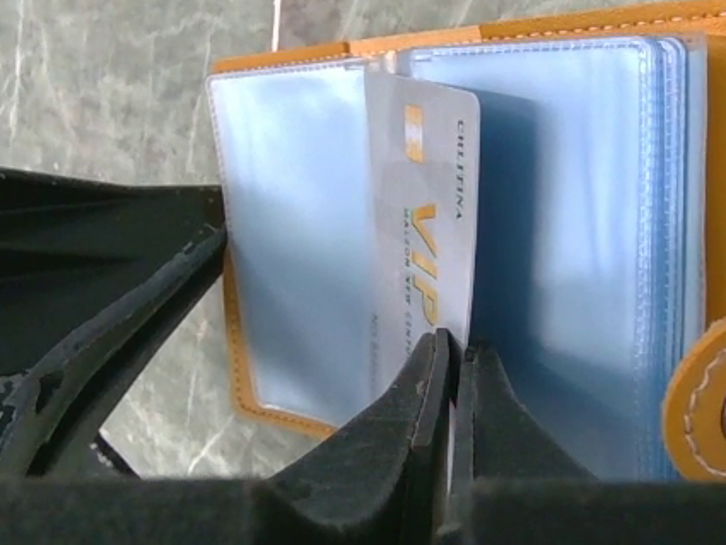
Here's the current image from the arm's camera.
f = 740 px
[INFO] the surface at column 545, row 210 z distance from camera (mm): 128
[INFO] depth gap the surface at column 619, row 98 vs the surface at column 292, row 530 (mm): 72
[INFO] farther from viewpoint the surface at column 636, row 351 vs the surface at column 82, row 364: surface at column 82, row 364
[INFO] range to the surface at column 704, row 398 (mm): 90
